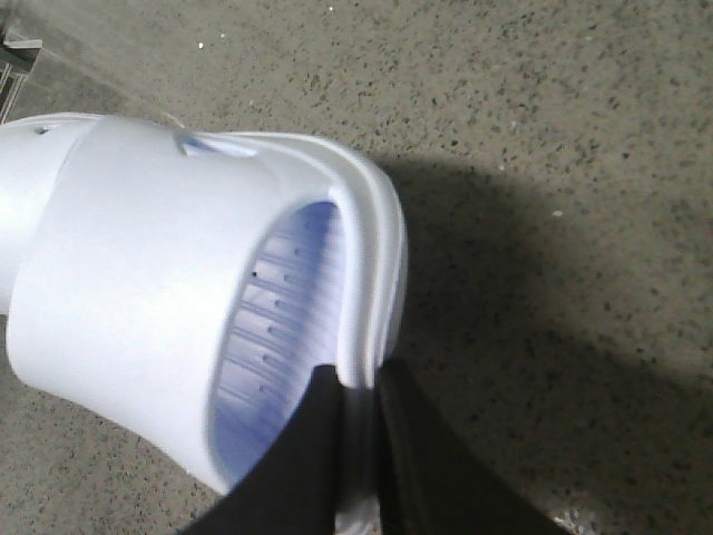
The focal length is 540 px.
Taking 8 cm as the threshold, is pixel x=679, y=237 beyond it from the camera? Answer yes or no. yes
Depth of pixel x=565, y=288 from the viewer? Somewhere near 17 cm.
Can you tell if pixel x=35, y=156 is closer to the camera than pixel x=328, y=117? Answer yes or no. yes
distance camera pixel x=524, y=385 Depth: 17 cm.
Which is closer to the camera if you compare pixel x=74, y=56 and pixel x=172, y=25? Pixel x=172, y=25, I think.
